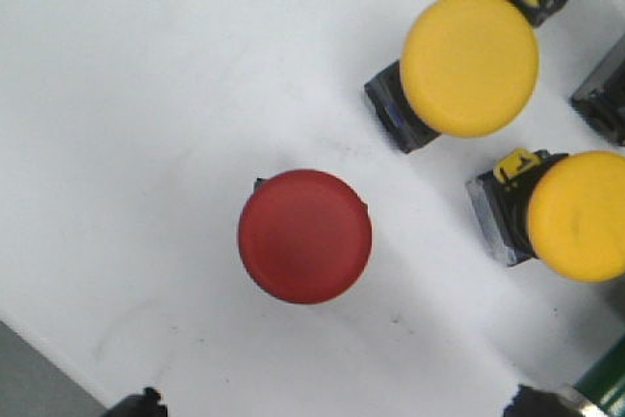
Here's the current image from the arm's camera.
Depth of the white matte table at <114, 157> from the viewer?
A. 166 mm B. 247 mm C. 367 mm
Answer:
B
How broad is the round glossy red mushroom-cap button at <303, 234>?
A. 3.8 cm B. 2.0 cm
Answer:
A
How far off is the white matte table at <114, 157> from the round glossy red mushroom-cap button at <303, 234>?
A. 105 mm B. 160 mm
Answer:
A
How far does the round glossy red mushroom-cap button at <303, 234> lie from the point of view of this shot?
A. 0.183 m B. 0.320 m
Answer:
A
